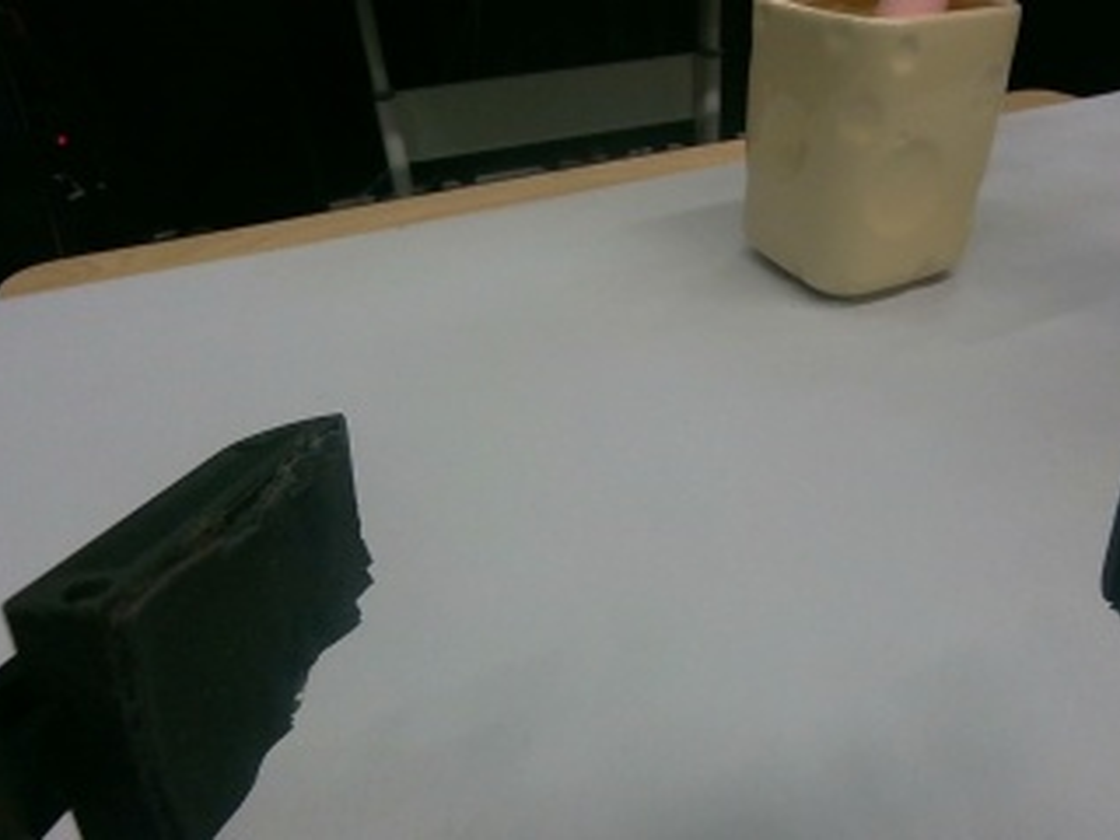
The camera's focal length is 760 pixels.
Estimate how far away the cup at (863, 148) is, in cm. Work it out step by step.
True size ~ 9.8 cm
Edges: (747, 148), (988, 148)
Size in pixels = 988 - 747 = 241 px
Depth = focal length * true size / size in pixels = 760 * 9.8 / 241 = 30.9 cm
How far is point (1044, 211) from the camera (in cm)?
40.8
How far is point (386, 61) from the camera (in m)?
1.55
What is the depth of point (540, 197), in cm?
46.9
